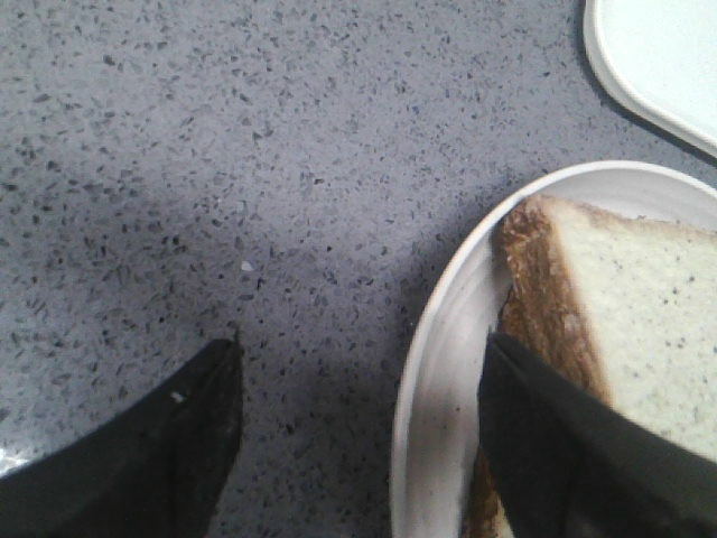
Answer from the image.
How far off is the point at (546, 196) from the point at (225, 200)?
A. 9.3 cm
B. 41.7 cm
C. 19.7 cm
A
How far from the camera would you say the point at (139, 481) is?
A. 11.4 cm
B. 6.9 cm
B
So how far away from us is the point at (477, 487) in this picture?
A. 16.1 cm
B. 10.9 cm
A
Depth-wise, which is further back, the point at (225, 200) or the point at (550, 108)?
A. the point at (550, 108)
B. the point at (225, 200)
A
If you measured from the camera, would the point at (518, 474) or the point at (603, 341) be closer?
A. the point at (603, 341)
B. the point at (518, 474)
B
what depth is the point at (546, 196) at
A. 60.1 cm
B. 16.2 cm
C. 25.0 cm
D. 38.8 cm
B
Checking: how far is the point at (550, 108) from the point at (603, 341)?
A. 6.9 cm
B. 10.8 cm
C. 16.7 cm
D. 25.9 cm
B
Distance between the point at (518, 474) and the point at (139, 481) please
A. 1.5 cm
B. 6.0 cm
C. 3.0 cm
B
